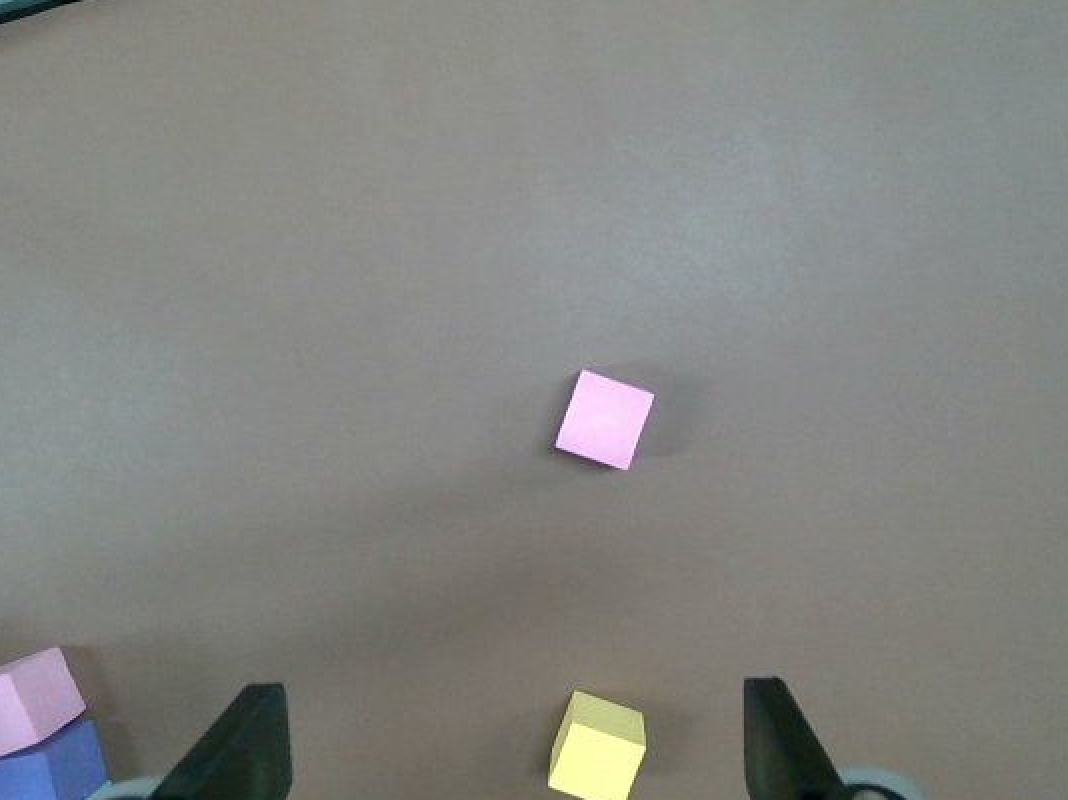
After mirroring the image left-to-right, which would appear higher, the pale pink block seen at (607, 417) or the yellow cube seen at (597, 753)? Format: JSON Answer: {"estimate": "the pale pink block"}
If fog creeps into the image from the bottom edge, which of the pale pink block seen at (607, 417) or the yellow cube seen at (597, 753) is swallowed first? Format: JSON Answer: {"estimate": "the yellow cube"}
